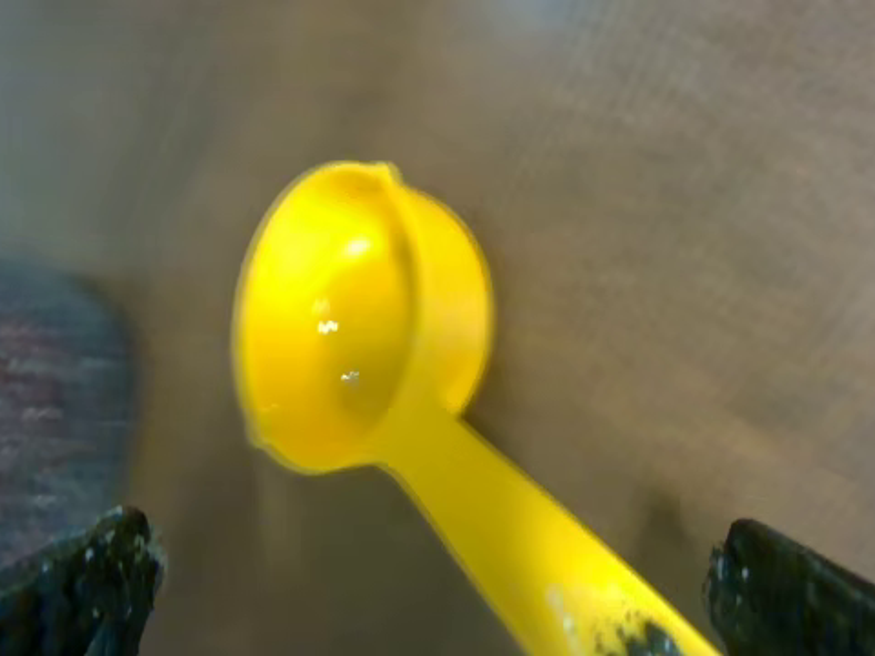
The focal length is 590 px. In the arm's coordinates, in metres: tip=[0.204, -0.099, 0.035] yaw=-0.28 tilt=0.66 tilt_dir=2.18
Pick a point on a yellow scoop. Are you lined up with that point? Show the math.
Yellow scoop: at (363, 294)
Spot straight below the gripper: (547, 474)
Offset right in the picture ≈ -0.050 m
Offset up in the picture ≈ 0.042 m
Picture right, in the arm's axes = (cos(yaw), sin(yaw)) = (cos(-0.28), sin(-0.28)) = (0.961, -0.276)
Picture up, in the arm's axes = (-sin(yaw), cos(yaw)) = (0.276, 0.961)
Move = offset right · picture right + offset up · picture up = -0.050 · (0.961, -0.276) + 0.042 · (0.276, 0.961) = (-0.036, 0.054) m
Goal = tip + move = (0.204, -0.099) + (-0.036, 0.054) = (0.168, -0.045) m
Distance to move = √((-0.036)² + 0.054²) = 0.065 m
Lined up (within 0.02 m)? 0.065 ≥ 0.02, so no
